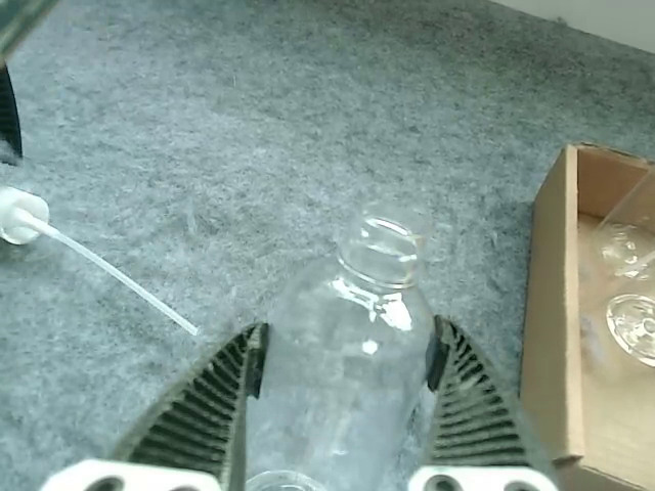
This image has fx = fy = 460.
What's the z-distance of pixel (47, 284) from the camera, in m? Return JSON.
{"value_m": 0.201}
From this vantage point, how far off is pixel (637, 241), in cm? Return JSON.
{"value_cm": 24.3}
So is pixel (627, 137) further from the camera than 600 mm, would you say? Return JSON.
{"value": false}
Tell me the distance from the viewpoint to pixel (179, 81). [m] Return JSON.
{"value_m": 0.288}
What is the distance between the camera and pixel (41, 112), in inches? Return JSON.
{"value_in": 10.3}
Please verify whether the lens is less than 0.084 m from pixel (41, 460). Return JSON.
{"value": false}
